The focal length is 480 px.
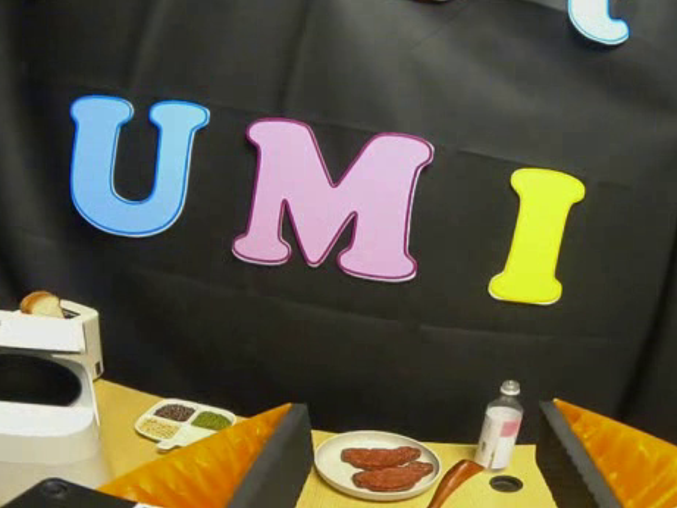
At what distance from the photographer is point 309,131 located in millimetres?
865

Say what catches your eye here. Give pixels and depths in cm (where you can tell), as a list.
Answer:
- white rice cooker (11, 411)
- plate (378, 466): 68.9 cm

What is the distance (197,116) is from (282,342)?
53.0cm

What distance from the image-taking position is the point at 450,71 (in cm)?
84.0

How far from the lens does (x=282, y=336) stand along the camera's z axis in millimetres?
929

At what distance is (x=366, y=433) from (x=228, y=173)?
0.596 meters

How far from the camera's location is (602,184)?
2.819 feet

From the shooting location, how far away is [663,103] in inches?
32.62

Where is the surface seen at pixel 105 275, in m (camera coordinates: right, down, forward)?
(-0.497, 0.063, 0.907)

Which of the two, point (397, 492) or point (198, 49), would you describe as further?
point (198, 49)

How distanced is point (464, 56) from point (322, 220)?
46.7cm

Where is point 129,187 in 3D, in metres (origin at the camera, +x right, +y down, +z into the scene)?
(-0.428, -0.138, 0.878)

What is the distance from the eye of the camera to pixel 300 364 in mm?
936

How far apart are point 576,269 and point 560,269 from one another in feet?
0.125

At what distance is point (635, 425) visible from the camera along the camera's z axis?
2.857ft

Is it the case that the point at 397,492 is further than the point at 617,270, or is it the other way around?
the point at 617,270

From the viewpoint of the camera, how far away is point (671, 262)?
87.8 centimetres

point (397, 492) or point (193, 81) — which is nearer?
point (397, 492)
